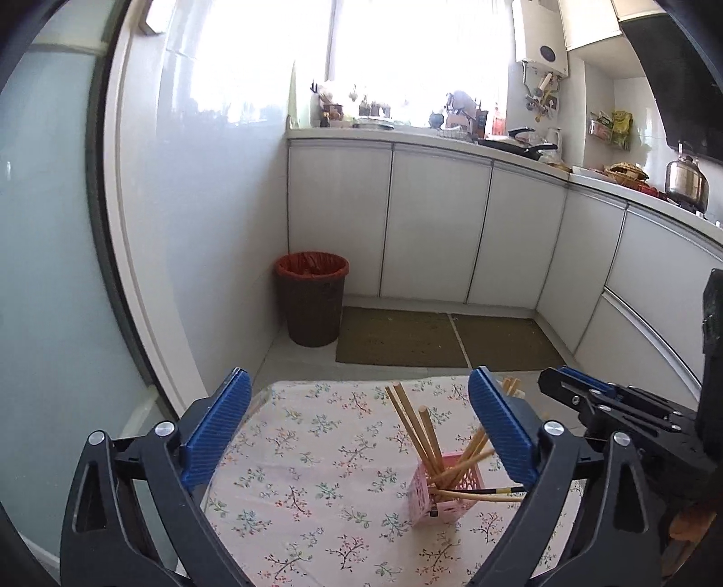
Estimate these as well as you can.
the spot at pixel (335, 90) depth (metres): 1.26
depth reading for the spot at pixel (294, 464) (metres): 0.37
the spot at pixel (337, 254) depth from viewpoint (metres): 1.15
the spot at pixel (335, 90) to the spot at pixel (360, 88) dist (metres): 0.15
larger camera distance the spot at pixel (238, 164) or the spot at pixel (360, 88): spot at pixel (360, 88)
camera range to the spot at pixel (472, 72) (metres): 1.22
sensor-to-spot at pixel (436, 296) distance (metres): 1.23
